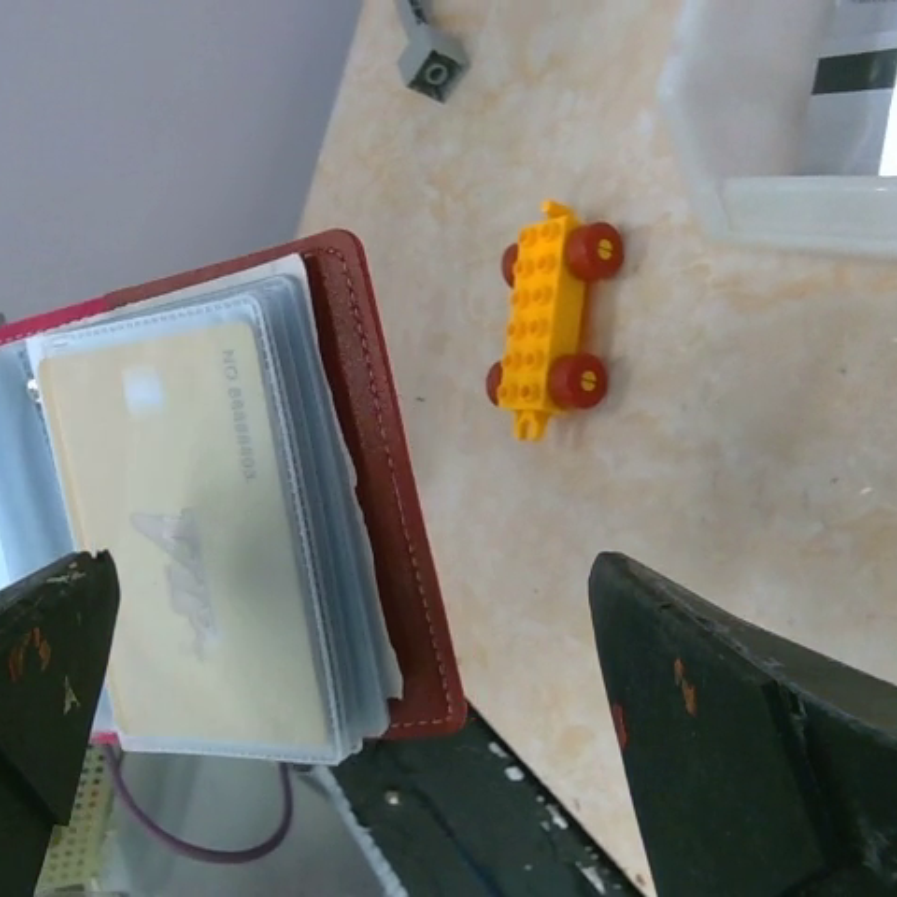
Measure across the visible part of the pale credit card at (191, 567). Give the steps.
Real span ≈ 8.2 cm
Edges: (143, 343), (229, 741)
Span in the image = √((229 - 143)² + (741 - 343)²) = 407 px
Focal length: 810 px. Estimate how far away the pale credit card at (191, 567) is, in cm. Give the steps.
Distance = focal length · real span / span in the image = 810 · 8.2 / 407 = 16.3 cm
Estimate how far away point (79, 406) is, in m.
0.161
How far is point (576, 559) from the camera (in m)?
0.393
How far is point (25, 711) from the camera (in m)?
0.108
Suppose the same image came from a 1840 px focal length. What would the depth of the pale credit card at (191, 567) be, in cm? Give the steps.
Distance = focal length · real span / span in the image = 1840 · 8.2 / 407 = 37.1 cm
